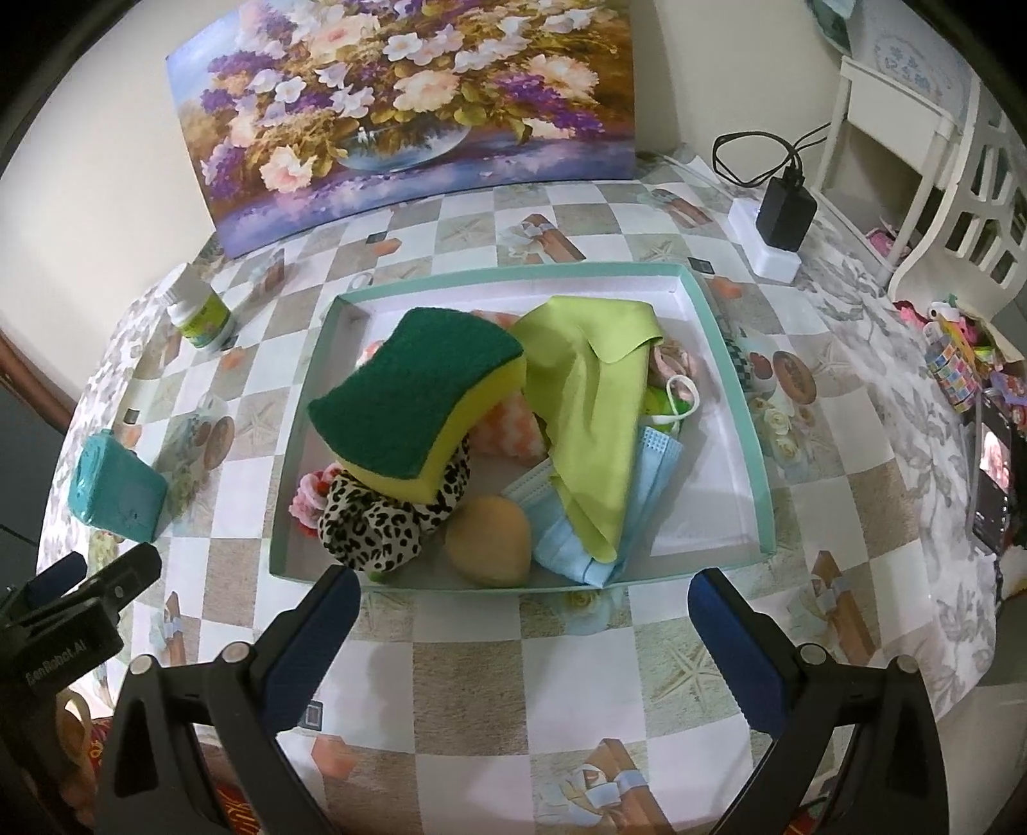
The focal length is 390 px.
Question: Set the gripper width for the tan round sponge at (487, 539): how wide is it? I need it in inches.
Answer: 1.7 inches.

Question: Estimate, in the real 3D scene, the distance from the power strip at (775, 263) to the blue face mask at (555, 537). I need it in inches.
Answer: 13.2 inches.

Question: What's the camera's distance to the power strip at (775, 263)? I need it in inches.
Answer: 11.4 inches.

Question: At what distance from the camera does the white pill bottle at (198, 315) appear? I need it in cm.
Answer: 28.7 centimetres.

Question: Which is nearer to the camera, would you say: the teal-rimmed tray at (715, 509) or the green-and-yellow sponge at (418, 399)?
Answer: The green-and-yellow sponge.

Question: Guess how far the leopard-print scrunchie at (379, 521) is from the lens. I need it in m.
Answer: 0.166 metres.

